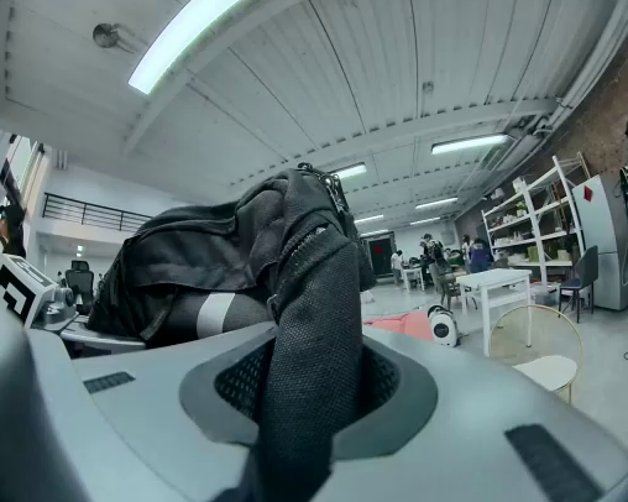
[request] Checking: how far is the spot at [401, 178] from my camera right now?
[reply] Estimated at 148.8 in.
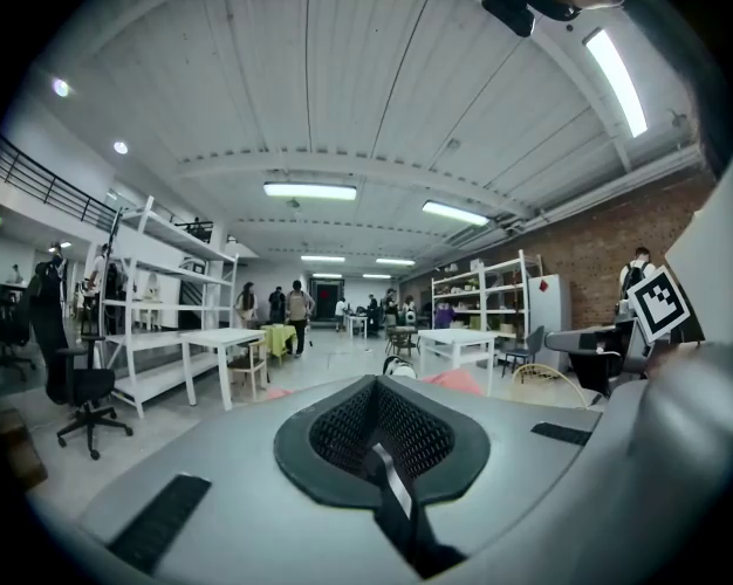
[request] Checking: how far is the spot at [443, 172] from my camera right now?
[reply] Estimated at 80.8 in.
